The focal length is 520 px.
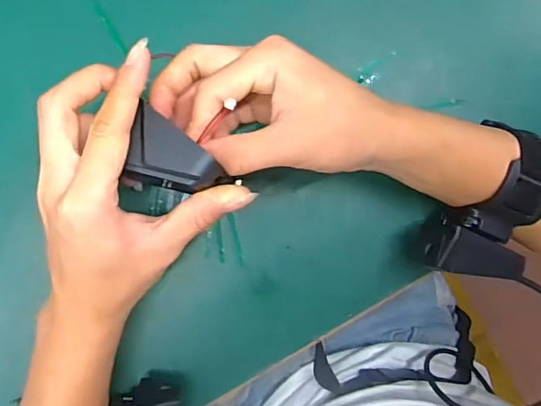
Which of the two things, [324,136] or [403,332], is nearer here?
[324,136]

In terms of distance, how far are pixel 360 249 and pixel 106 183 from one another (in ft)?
0.669

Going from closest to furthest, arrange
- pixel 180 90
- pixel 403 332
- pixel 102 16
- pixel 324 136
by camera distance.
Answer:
1. pixel 324 136
2. pixel 180 90
3. pixel 102 16
4. pixel 403 332

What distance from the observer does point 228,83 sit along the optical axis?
0.278 m

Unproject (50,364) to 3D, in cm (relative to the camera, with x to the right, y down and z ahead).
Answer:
(-12.5, 9.2, 29.7)

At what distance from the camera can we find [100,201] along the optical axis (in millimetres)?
260

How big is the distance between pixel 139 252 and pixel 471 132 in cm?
20.7

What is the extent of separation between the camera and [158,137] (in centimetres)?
26.7

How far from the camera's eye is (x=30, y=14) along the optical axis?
37.3 centimetres

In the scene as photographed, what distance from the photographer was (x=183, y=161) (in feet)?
0.868

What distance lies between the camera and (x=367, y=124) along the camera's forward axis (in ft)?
0.938

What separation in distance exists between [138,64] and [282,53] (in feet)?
0.246

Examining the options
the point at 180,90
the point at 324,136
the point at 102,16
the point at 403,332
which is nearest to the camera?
the point at 324,136

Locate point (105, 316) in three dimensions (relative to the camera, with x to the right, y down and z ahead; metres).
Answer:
(-0.092, 0.063, 0.290)

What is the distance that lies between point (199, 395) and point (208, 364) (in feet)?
0.076

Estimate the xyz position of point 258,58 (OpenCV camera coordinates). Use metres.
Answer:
(-0.006, -0.077, 0.279)

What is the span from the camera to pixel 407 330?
532mm

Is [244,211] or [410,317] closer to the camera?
[244,211]

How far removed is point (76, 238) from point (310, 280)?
189 mm

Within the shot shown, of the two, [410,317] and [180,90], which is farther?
[410,317]

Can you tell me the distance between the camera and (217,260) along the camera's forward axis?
382 millimetres

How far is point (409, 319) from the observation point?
0.539m

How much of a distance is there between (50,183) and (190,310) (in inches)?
6.09
